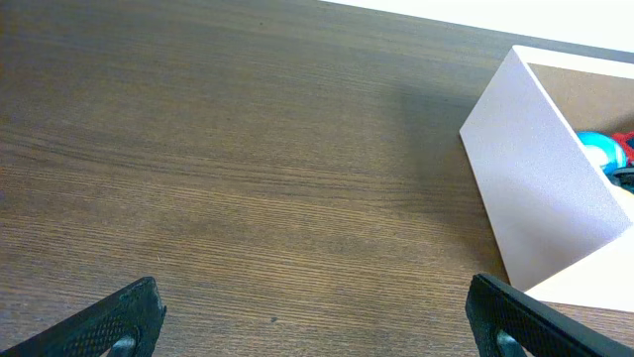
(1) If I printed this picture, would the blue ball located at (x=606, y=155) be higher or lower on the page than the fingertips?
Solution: Higher.
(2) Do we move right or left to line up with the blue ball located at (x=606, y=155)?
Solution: Right.
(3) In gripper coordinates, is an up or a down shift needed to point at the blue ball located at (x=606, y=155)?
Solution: Down.
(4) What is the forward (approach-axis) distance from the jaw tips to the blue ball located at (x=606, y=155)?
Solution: 18.3cm.
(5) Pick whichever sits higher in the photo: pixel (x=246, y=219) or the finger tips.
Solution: Pixel (x=246, y=219).
